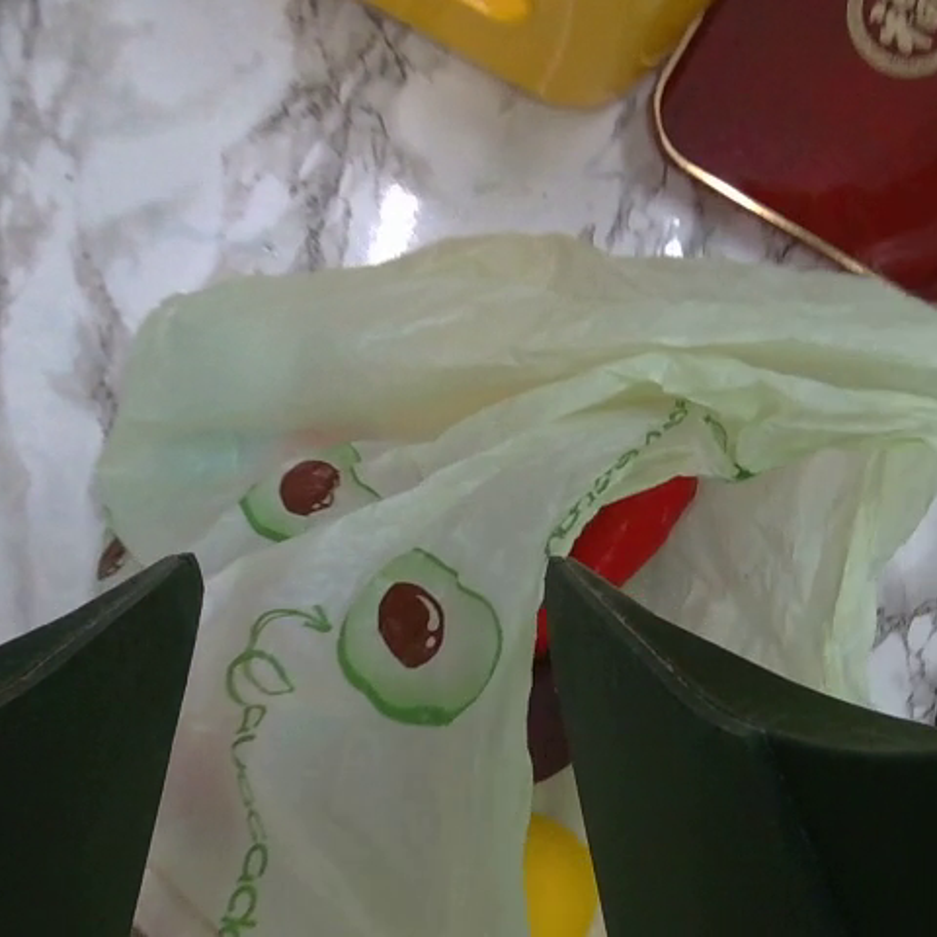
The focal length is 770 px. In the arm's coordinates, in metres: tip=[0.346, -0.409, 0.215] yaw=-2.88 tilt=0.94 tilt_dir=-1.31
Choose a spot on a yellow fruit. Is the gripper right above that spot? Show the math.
Yellow fruit: at (561, 893)
Going straight down, the gripper lands at: (372, 562)
Offset right in the image ≈ 0.071 m
Offset up in the image ≈ -0.136 m
Image right, in the arm's axes = (cos(yaw), sin(yaw)) = (cos(-2.88), sin(-2.88)) = (-0.966, -0.259)
Image up, in the arm's axes = (-sin(yaw), cos(yaw)) = (0.259, -0.966)
Move = offset right × image right + offset up × image up = 0.071 × (-0.966, -0.259) + (-0.136) × (0.259, -0.966) = (-0.104, 0.113) m
Goal = tip + move = (0.346, -0.409) + (-0.104, 0.113) = (0.242, -0.296) m
Distance to move = √((-0.104)² + 0.113²) = 0.154 m
Lined up (within 0.02 m)? 0.154 ≥ 0.02, so no
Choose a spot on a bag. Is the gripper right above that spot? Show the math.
Bag: at (375, 444)
Going straight down, the gripper lands at: (372, 562)
Offset right in the image ≈ 0.000 m
Offset up in the image ≈ 0.037 m
Image right, in the arm's axes = (cos(yaw), sin(yaw)) = (cos(-2.88), sin(-2.88)) = (-0.966, -0.259)
Image up, in the arm's axes = (-sin(yaw), cos(yaw)) = (0.259, -0.966)
Move = offset right × image right + offset up × image up = 0.000 × (-0.966, -0.259) + 0.037 × (0.259, -0.966) = (0.010, -0.036) m
Goal = tip + move = (0.346, -0.409) + (0.010, -0.036) = (0.356, -0.445) m
Distance to move = √(0.010² + (-0.036)²) = 0.037 m
Lined up (within 0.02 m)? 0.037 ≥ 0.02, so no
